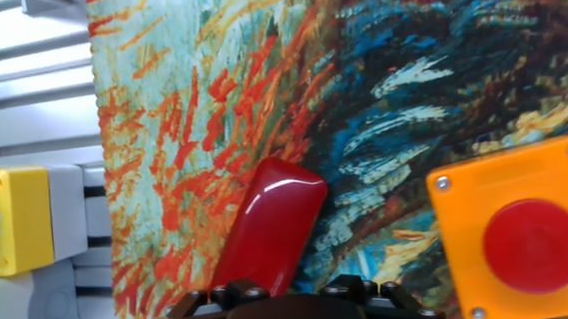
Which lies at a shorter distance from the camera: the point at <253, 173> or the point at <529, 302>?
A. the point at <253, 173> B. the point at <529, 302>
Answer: B
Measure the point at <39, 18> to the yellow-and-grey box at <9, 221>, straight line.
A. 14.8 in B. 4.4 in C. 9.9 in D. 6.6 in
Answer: D
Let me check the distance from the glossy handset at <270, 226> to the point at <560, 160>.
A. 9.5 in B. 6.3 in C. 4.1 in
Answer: B
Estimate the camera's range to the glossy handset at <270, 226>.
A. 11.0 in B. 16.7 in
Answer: A
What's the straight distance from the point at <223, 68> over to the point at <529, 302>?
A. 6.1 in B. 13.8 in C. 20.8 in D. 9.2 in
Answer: D
